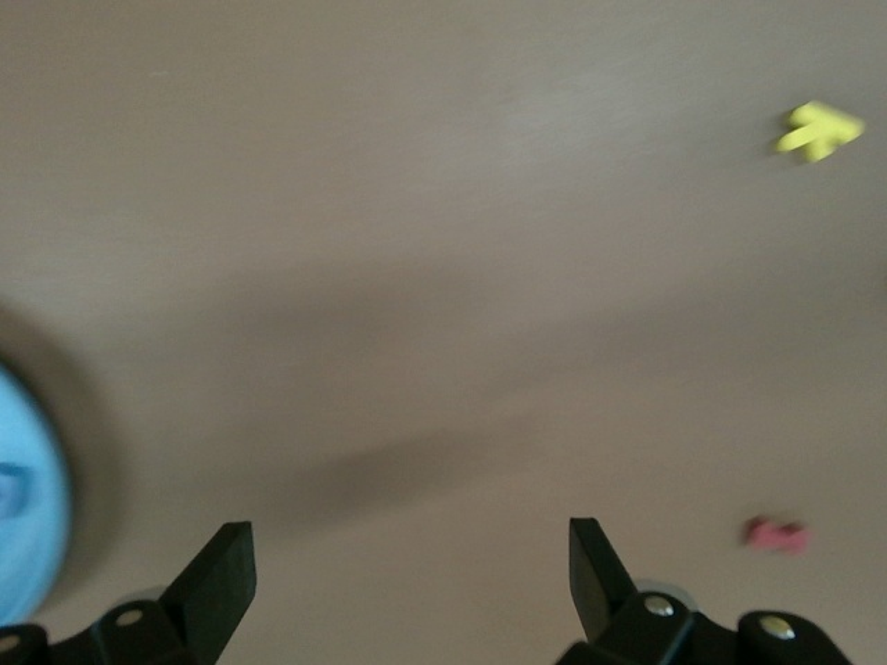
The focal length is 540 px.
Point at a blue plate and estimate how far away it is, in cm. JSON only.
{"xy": [35, 484], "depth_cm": 27.4}
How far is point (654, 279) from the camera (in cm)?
27.9
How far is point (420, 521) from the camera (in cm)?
30.0
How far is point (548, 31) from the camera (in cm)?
25.0
